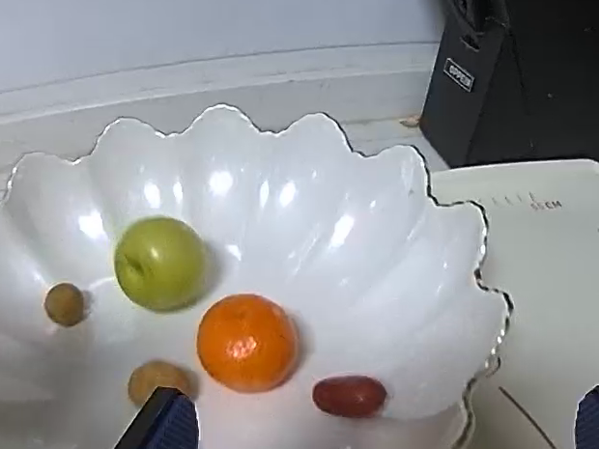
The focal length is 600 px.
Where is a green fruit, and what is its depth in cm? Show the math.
Pixel: (159, 258)
Edge pixels: (161, 216), (161, 311)
Apparent span = 311 − 216 = 95 px
Real span ≈ 4.7 cm
Distance from the camera = focal length × real span / apparent span = 600 × 4.7 / 95 = 29.7 cm
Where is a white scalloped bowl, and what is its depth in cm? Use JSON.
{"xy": [309, 223], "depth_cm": 33.4}
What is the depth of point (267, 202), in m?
0.341
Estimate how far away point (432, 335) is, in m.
0.268
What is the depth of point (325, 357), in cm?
28.5
